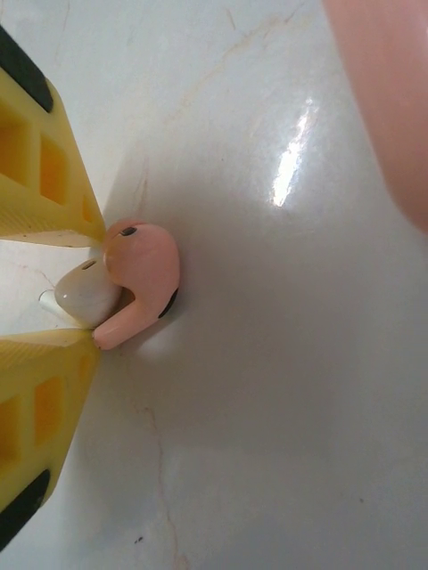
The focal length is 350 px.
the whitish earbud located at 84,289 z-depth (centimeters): 8.1
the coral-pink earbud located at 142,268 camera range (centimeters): 7.1
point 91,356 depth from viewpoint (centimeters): 8.1
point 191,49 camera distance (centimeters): 8.3
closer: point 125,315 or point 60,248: point 125,315
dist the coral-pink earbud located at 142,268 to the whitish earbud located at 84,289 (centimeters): 1.9
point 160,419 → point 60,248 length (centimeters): 6.3
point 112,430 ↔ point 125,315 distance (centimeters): 2.9
